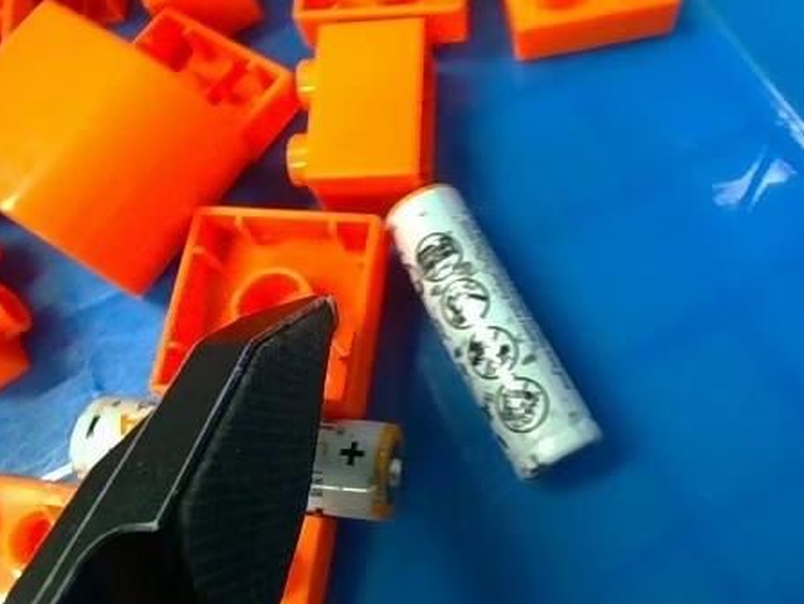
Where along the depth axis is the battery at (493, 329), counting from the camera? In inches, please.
4.5 inches
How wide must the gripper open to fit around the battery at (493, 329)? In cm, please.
1.5 centimetres
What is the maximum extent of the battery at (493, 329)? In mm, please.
50 millimetres
